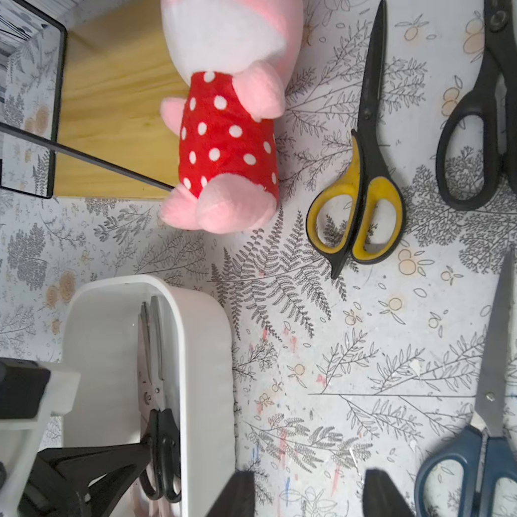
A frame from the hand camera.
Input: Suppose the lens faces north horizontally: is the blue scissors seen at (463, 450) more to the east or west of the image centre?
Output: east
Input: If the blue scissors seen at (463, 450) swapped spots with whatever lies at the centre of the frame, would the centre item head left or right?
Output: right
